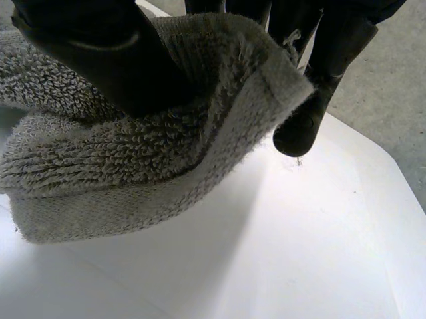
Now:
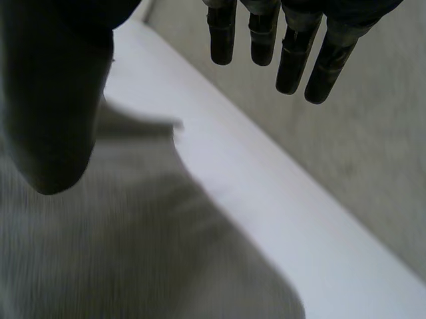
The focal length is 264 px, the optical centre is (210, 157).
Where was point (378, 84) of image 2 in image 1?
out of view
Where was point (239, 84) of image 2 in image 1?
out of view
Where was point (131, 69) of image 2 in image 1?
out of view
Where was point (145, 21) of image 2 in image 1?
out of view
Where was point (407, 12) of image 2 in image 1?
out of view
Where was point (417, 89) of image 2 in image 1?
out of view
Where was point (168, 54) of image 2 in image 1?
out of view
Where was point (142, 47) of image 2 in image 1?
out of view
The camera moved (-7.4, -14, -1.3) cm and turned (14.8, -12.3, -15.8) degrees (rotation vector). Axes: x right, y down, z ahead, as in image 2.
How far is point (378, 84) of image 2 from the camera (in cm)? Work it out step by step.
Match in image 1: out of view, so can't triangulate
Depth ~ 52.9 cm
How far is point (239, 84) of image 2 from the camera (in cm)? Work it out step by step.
Match in image 1: out of view, so can't triangulate
Depth ~ 71.2 cm
